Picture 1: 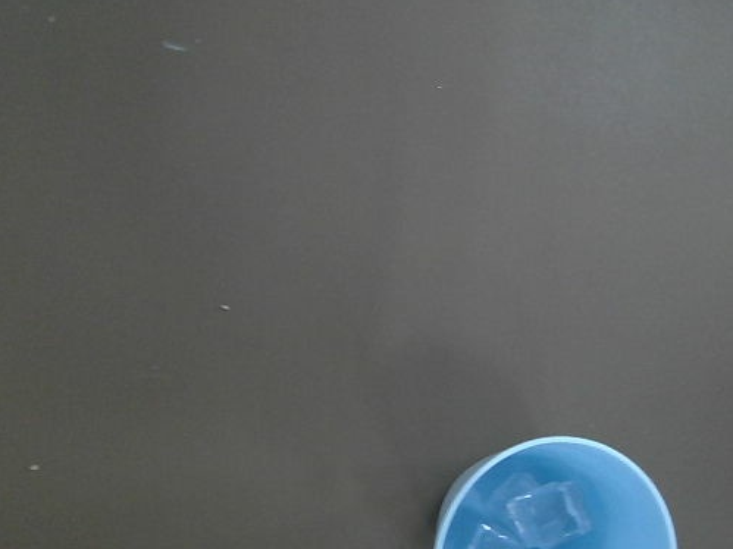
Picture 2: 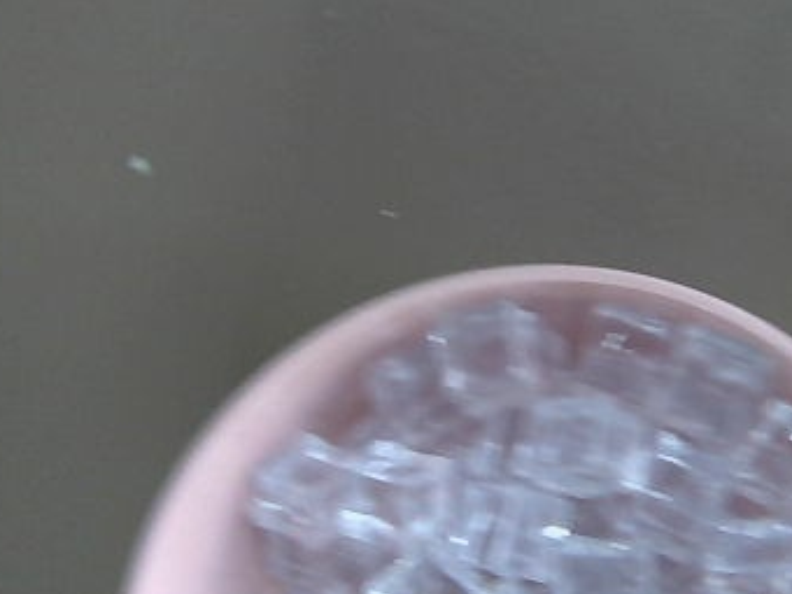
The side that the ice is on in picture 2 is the right.
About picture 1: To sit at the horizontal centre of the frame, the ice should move left.
